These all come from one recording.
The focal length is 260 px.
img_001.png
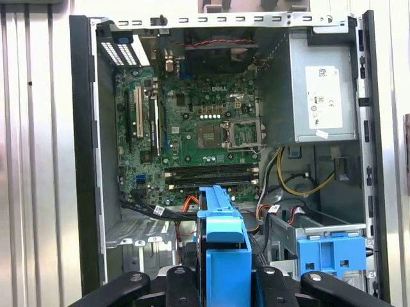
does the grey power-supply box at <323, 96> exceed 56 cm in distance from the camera no
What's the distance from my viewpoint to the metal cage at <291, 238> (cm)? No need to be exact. 32
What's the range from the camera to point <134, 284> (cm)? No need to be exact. 10
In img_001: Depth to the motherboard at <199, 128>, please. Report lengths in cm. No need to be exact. 44
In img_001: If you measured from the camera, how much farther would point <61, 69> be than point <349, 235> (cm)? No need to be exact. 15
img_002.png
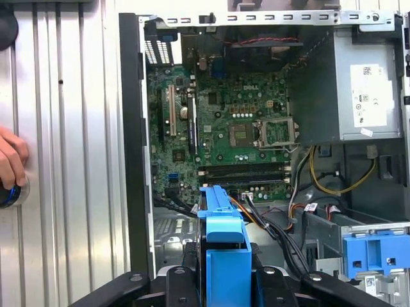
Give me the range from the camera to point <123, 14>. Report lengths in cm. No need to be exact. 28
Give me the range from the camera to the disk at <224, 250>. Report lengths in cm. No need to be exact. 12
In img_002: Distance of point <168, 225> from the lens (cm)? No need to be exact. 38
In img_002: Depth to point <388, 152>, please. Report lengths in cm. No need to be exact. 34
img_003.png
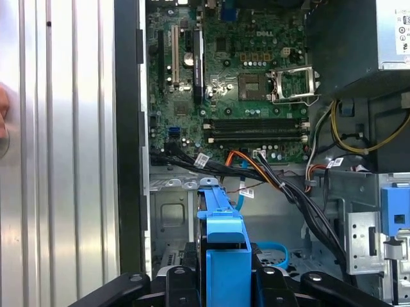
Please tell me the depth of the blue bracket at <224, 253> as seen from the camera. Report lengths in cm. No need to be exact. 11
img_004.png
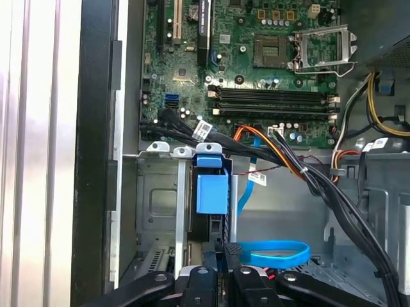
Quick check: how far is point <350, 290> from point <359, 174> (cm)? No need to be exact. 12
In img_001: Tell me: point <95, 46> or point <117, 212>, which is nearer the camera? point <95, 46>
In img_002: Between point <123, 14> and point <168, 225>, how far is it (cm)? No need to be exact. 28
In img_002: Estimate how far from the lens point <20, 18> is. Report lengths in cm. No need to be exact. 45
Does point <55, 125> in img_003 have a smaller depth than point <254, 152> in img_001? yes
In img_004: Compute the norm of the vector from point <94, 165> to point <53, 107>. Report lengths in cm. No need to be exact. 23
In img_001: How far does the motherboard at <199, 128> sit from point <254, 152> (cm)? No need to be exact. 11
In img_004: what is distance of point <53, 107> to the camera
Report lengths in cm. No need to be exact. 32
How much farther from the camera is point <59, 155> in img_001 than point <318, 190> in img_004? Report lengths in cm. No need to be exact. 19
